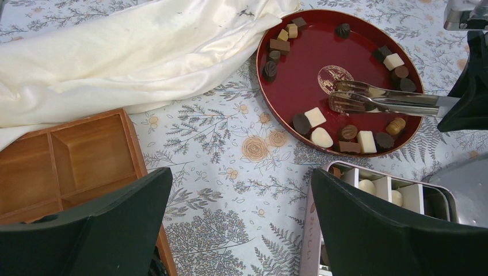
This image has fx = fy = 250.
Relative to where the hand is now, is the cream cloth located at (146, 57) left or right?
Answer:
Going by the photo, left.
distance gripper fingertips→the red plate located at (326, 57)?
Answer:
About 38.4 centimetres.
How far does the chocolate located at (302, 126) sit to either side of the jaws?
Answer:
Something like 8.8 centimetres right.
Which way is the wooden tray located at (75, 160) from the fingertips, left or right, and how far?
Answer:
22.3 centimetres left to line up with the wooden tray located at (75, 160).
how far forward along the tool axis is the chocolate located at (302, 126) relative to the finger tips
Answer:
17.6 centimetres.
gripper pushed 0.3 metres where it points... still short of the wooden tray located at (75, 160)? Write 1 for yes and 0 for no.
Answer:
0
